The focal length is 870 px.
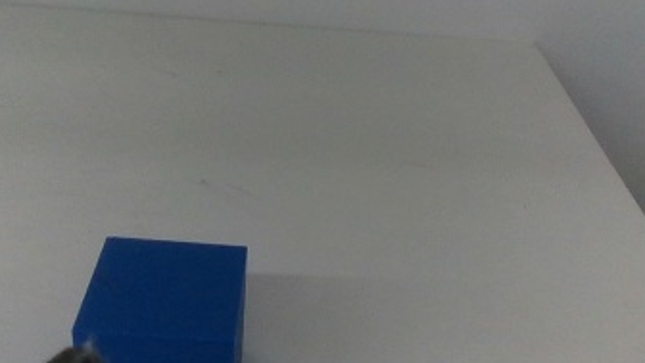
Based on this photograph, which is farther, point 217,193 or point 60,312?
point 217,193

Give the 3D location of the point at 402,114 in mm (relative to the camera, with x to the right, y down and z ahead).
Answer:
(50, -42, 542)

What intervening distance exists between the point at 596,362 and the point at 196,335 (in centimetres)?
17.4

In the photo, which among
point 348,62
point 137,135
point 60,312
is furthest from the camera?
point 348,62

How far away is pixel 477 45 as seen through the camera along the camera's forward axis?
2.166 feet

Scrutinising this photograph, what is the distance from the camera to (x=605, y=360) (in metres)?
0.355

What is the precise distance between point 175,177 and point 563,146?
23.3 centimetres

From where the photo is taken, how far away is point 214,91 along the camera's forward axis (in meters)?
0.544

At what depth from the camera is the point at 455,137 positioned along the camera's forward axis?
1.703 ft

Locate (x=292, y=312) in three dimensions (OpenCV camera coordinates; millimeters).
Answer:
(-13, 55, 364)

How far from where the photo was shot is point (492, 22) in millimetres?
657

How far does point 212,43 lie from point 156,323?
369 mm

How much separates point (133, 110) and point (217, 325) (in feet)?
0.866

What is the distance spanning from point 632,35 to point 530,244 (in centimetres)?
31.2

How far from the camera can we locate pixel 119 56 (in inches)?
22.68

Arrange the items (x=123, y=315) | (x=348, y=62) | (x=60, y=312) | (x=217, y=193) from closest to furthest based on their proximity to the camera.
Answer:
(x=123, y=315)
(x=60, y=312)
(x=217, y=193)
(x=348, y=62)

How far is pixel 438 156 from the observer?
497 mm

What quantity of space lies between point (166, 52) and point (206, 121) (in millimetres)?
106

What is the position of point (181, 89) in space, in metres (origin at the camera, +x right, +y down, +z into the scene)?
(-0.088, -0.058, 0.543)

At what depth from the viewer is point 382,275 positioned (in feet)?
1.284

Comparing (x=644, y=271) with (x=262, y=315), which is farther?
(x=644, y=271)

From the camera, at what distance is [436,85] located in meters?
0.587

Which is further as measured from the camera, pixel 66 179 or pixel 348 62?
pixel 348 62
